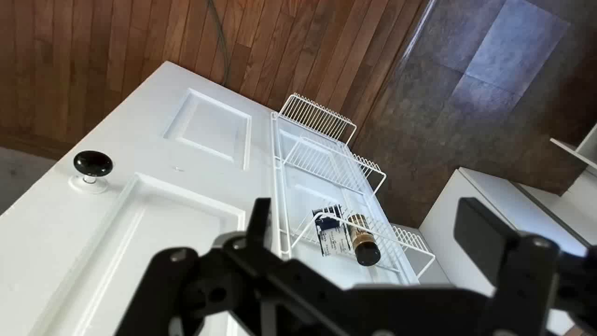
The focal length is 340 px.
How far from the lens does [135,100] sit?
863 mm

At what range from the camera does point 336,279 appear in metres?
0.666

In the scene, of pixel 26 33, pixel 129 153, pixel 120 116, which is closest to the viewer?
pixel 129 153

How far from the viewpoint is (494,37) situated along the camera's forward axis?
1201mm

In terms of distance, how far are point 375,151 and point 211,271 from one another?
1341 mm

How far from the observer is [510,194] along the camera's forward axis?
4.340ft

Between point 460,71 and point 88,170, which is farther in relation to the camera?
point 460,71

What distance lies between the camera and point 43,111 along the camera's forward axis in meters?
1.307

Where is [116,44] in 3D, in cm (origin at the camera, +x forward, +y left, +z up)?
(120.7, 65.0, 44.5)

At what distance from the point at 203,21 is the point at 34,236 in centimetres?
97.4

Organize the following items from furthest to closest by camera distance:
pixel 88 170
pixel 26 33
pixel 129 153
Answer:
pixel 26 33 → pixel 129 153 → pixel 88 170

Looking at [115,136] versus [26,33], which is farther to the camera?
[26,33]

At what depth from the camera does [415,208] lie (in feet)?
5.121

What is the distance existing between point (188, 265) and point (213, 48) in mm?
1247

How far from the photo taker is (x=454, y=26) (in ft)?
3.862

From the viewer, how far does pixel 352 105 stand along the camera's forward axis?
1335mm

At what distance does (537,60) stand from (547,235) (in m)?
0.632

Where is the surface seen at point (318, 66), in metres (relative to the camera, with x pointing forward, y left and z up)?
(1.262, -0.065, 0.385)

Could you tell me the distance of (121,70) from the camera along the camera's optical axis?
1.253 meters

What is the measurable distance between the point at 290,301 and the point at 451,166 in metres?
1.516

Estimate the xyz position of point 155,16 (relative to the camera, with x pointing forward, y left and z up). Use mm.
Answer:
(1168, 497, 526)

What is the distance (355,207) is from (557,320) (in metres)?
0.635

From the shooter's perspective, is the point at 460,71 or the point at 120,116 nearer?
the point at 120,116
